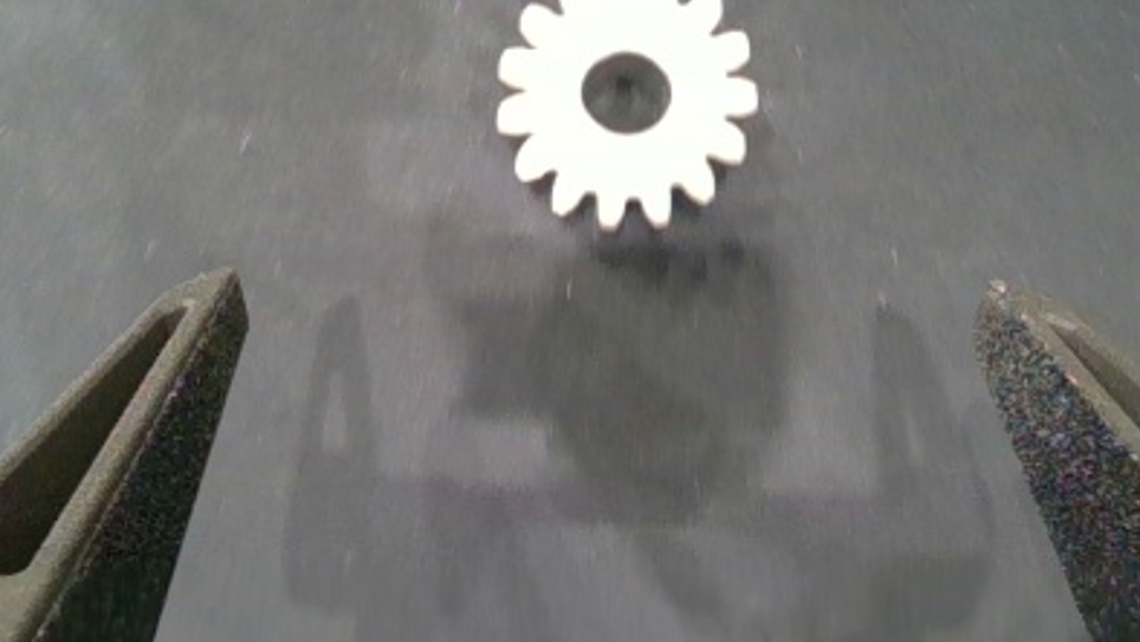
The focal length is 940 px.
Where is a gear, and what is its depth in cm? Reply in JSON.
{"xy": [626, 105], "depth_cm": 16.3}
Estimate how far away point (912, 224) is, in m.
0.177
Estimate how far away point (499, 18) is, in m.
0.177
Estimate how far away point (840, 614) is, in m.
0.181
